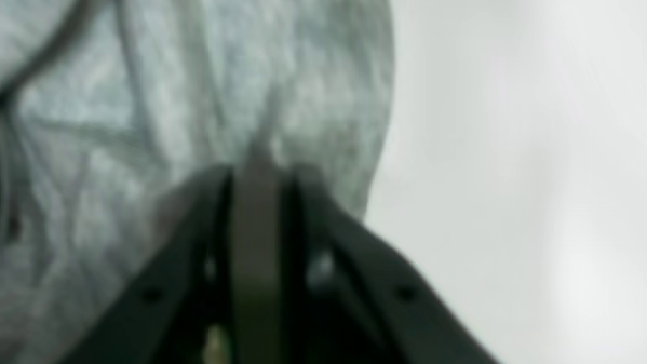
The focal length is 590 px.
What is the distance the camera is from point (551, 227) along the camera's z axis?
0.155 m

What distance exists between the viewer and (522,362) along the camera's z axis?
5.95 inches

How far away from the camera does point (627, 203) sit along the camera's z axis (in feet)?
0.509

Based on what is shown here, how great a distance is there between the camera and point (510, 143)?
0.517 feet

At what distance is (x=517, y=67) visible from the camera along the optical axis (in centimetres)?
15.9

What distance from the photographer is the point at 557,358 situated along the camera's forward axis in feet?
0.494

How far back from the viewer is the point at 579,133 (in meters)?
0.157
